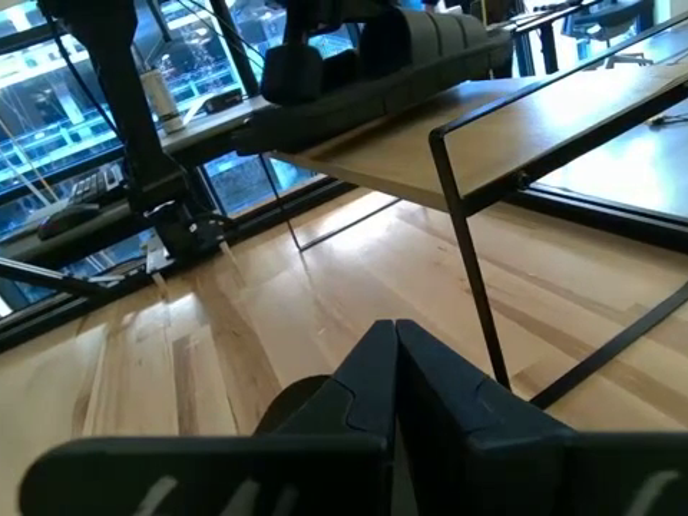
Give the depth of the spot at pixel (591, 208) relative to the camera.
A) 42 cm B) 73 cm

A

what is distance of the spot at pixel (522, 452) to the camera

4 cm

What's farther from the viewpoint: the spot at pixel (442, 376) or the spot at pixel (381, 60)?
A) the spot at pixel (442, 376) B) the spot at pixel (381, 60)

B

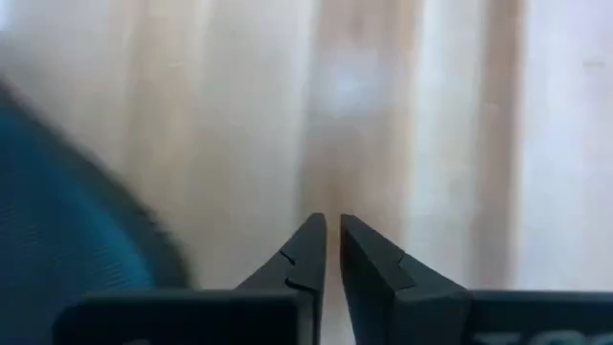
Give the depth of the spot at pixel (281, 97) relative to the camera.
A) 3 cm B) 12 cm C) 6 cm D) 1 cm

B

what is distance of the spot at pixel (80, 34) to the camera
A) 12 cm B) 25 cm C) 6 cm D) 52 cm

A

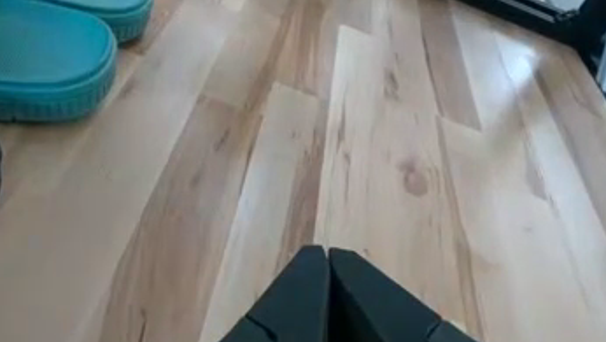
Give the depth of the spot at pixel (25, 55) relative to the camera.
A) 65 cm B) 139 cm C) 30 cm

C

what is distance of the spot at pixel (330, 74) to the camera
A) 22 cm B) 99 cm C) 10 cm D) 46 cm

D

